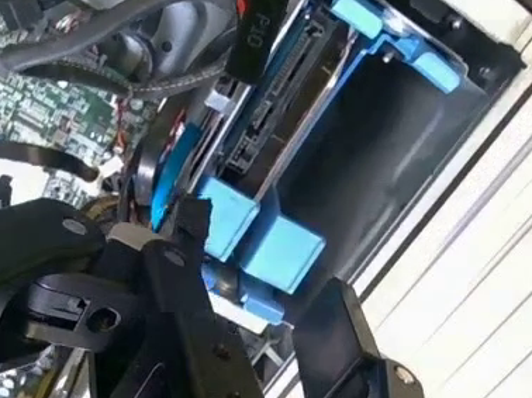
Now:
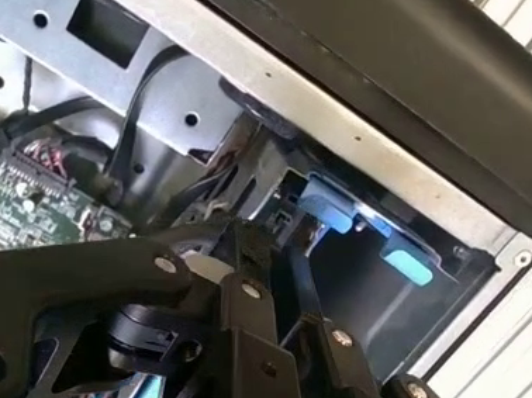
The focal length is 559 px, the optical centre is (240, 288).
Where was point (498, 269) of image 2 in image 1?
[524, 65]
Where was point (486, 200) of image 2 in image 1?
out of view
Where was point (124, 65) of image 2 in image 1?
out of view
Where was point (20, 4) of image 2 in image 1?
out of view
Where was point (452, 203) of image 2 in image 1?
out of view
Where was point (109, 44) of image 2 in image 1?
out of view
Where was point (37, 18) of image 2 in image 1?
out of view
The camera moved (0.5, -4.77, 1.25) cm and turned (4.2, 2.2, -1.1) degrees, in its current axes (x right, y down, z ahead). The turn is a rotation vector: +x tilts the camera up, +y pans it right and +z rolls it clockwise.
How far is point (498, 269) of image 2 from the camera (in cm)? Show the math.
In image 1: (524, 65)
Lens distortion: small
With the camera's turn undone = (524, 65) rotated by (-4.2, -2.2, 1.1) degrees = (494, 120)
Disparity in y = 120 − 269 = -149 px
Pixels from centre = 120 − 288 = -168 px
Depth = (focal length × move down − pixels from centre × move ahead) ÷ disparity = (559 × (-4.77) − (-168) × 1.25) ÷ (-149) = (-2666.43 − (-210)) ÷ (-149) = -2456.43 ÷ (-149) = 16.5 cm
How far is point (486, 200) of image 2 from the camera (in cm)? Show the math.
In image 1: out of view, so can't triangulate
Depth ≈ 15.3 cm
